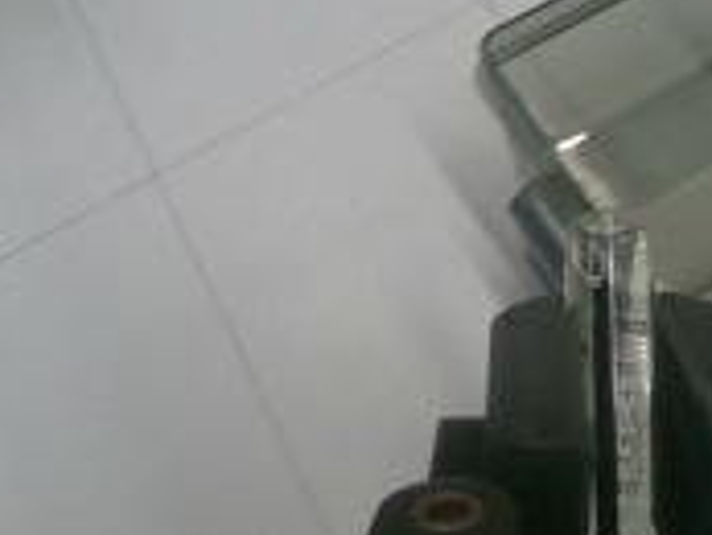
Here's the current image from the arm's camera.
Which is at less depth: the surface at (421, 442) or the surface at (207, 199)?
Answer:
The surface at (421, 442)
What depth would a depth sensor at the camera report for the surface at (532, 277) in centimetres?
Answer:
~18.8 centimeters
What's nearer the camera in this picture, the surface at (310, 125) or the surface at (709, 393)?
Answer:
The surface at (709, 393)
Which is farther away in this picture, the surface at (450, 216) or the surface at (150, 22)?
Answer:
The surface at (150, 22)
